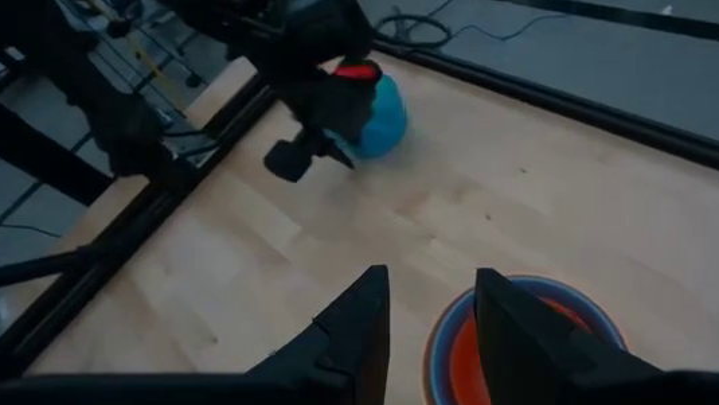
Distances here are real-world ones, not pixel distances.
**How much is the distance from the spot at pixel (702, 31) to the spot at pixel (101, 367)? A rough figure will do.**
That's roughly 176 centimetres.

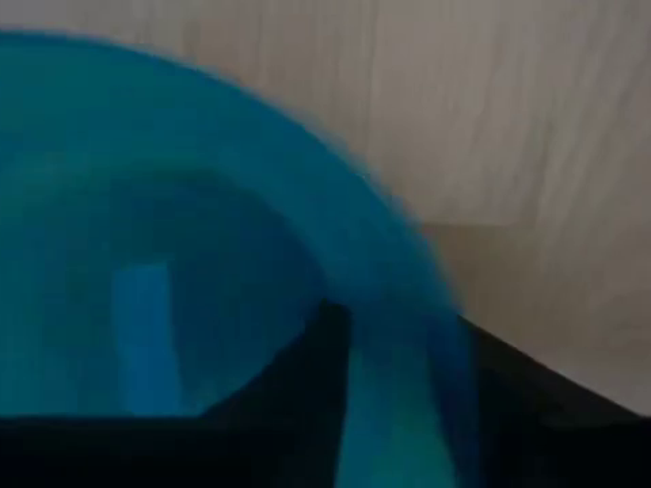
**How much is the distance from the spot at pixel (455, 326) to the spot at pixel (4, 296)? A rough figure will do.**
That's roughly 12 centimetres.

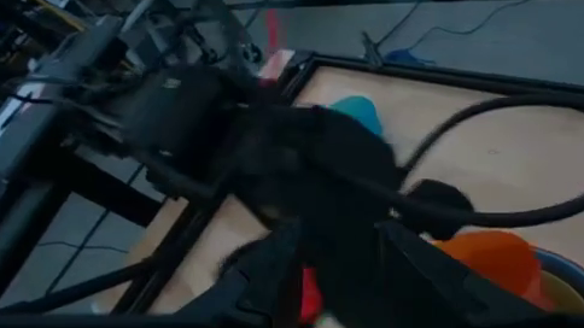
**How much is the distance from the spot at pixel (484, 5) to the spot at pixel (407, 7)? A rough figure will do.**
That's roughly 45 centimetres.

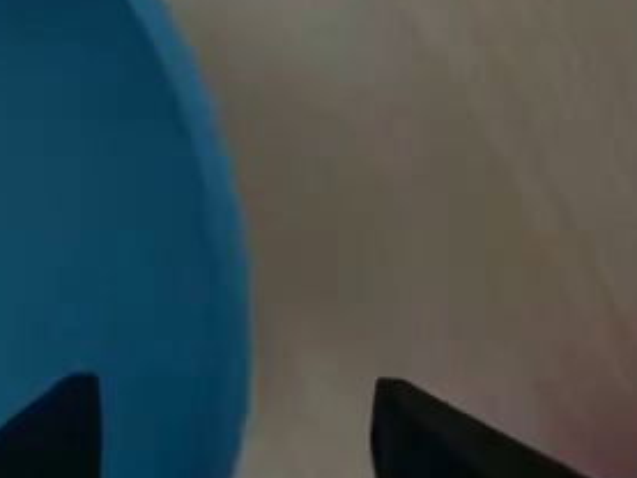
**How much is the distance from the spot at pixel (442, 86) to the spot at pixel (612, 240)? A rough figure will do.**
That's roughly 4 centimetres.

